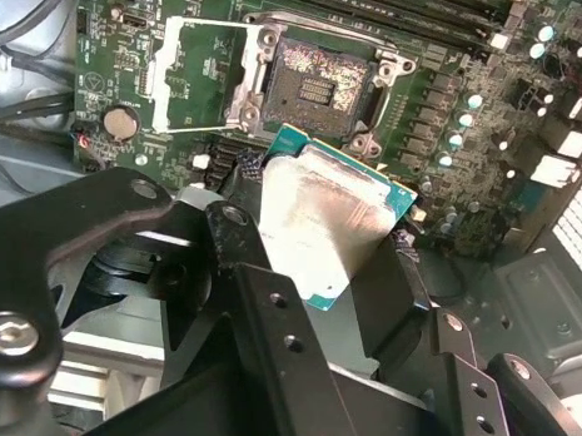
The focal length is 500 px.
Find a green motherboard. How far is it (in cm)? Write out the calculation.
Position in the image: (418, 62)
Opposite edges: (76, 103), (556, 103)
Apparent size = 556 - 76 = 480 px
Actual size ≈ 29.2 cm
Distance = focal length * actual size / apparent size = 500 * 29.2 / 480 = 30.4 cm
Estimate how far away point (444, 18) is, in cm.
27.2
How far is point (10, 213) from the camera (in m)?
0.08
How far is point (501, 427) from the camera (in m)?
0.08
